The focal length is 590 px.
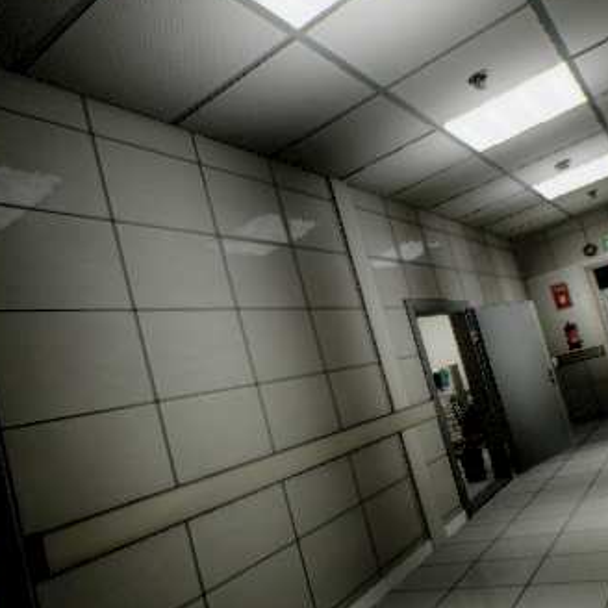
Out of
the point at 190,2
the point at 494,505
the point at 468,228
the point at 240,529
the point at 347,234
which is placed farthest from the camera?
the point at 468,228

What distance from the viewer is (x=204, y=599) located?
2.79 m

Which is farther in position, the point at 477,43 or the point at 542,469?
the point at 542,469

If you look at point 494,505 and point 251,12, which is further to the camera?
point 494,505

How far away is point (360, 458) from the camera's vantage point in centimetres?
432

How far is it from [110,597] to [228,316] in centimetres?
174

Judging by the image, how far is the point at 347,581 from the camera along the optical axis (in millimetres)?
3727

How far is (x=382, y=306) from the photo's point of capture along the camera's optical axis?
17.8 ft

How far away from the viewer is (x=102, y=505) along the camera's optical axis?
99.7 inches

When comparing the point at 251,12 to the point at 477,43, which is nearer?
the point at 251,12

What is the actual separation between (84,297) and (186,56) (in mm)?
1357

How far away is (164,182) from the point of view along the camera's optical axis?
3.58 meters

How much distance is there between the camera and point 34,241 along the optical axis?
8.94 ft

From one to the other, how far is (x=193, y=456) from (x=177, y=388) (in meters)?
0.37

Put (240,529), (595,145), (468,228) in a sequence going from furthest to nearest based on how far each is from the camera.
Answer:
(468,228) > (595,145) > (240,529)

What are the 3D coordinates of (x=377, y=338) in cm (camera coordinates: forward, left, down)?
(509, -63, 32)

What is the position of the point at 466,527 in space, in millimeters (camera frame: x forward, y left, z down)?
(5183, -1463, 2030)

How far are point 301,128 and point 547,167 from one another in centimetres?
370

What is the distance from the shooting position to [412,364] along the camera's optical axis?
5.57 meters

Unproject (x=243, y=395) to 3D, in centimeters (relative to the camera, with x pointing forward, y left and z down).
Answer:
(352, 36, 56)

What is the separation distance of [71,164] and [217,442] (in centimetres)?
162

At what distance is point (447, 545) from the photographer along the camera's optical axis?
4758mm

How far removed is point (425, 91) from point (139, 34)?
2.10m
